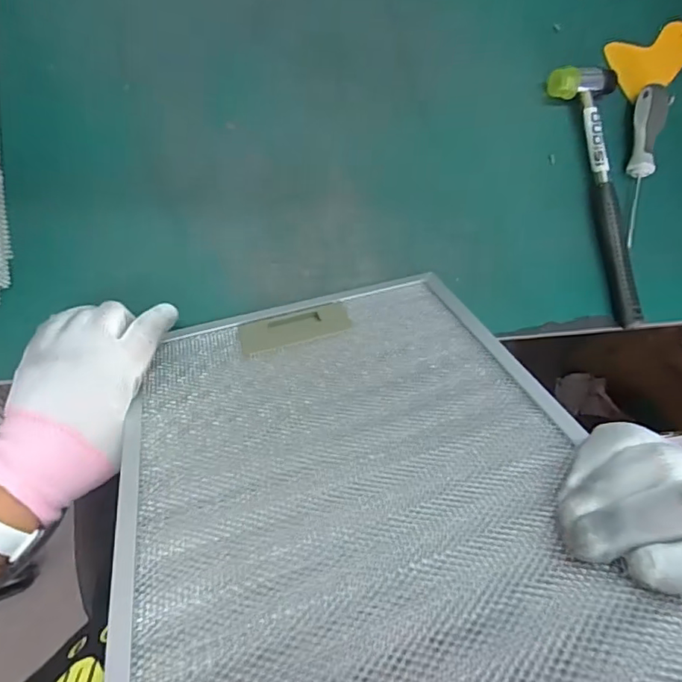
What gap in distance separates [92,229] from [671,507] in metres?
0.435

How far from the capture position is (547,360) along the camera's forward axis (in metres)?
1.246

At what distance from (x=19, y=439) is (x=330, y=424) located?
194 mm

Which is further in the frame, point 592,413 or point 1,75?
point 592,413

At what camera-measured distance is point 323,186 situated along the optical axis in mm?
451

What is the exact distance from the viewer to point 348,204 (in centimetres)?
45.5

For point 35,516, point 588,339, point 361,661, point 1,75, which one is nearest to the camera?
point 361,661

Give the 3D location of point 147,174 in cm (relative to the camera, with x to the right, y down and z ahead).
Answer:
(-16.5, -14.1, 44.2)

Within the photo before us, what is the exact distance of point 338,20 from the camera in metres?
0.473

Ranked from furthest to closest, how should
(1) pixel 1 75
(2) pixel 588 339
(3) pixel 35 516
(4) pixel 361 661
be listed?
(2) pixel 588 339, (1) pixel 1 75, (3) pixel 35 516, (4) pixel 361 661

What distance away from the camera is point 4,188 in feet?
1.375

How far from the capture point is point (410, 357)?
366 millimetres

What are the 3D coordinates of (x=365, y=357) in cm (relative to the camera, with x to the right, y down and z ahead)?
(1.8, 1.2, 37.1)

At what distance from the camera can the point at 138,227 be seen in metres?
0.438

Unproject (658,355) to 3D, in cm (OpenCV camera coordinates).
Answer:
(65.1, 3.0, 106.5)

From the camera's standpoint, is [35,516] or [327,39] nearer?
[35,516]

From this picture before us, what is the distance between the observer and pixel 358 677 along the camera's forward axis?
23.7cm

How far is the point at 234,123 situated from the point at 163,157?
0.067 metres

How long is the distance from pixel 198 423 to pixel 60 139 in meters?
0.279

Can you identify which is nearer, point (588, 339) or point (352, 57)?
point (352, 57)

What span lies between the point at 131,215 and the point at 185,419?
7.79 inches

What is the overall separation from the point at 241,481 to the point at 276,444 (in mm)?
31

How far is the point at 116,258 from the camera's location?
1.416 ft
